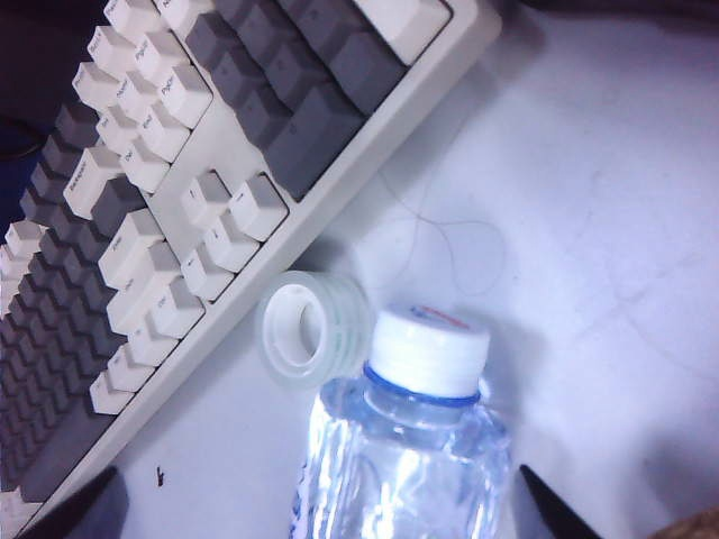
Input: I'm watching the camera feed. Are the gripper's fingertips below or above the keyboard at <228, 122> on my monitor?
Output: In the 2D image, the gripper's fingertips are below the keyboard at <228, 122>.
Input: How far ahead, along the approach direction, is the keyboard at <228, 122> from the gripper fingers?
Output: The gripper's remaining advance to be level with the keyboard at <228, 122> is 0.125 m.
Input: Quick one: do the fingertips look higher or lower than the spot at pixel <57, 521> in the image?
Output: The fingertips are higher in the image.
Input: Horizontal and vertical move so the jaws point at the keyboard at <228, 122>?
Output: Relative to where the gripper currently aims, the keyboard at <228, 122> lies 0.044 m left and 0.029 m up.
